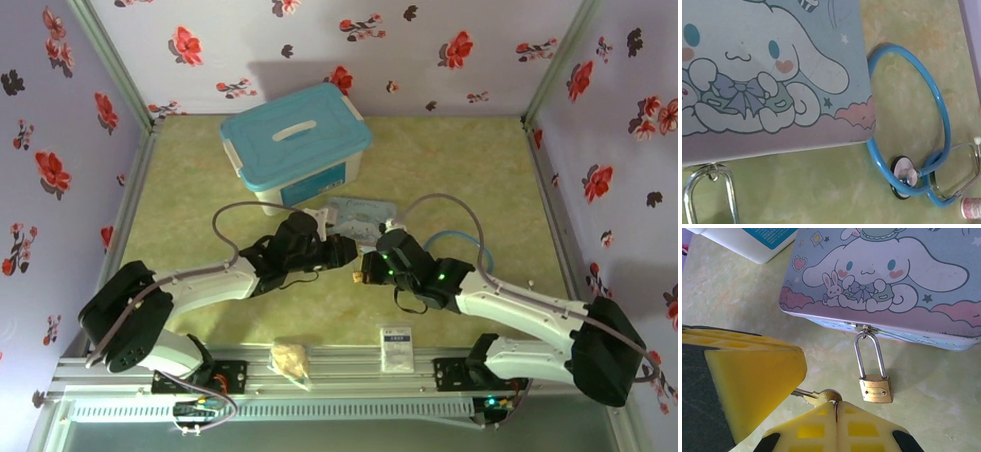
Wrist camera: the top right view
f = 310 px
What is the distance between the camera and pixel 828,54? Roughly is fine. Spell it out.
one hundred sixty-nine millimetres
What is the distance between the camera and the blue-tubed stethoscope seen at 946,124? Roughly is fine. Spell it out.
four hundred seven millimetres
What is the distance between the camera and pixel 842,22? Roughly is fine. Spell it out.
one hundred eighty-two millimetres
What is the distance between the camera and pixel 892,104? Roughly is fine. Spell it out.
three hundred thirty-nine millimetres
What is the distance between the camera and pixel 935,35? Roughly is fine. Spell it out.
four hundred fifty-five millimetres
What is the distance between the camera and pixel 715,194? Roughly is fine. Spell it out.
one hundred eighty-eight millimetres
